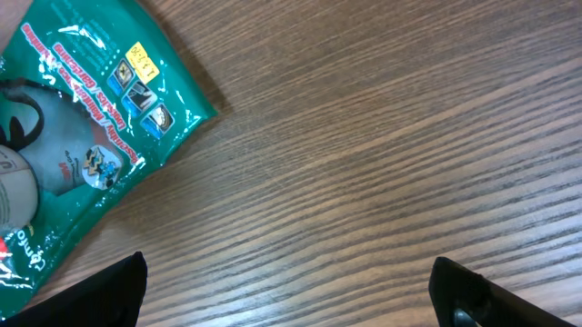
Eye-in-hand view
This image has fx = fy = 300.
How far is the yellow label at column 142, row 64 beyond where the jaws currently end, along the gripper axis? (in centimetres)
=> 10.6 centimetres
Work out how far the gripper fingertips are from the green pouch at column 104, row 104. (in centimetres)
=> 15.9 centimetres
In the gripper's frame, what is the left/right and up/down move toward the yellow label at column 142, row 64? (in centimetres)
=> 8.5 centimetres left, 5.3 centimetres up
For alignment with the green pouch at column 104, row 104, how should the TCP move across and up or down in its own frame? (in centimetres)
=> 11.4 centimetres left, 2.9 centimetres up
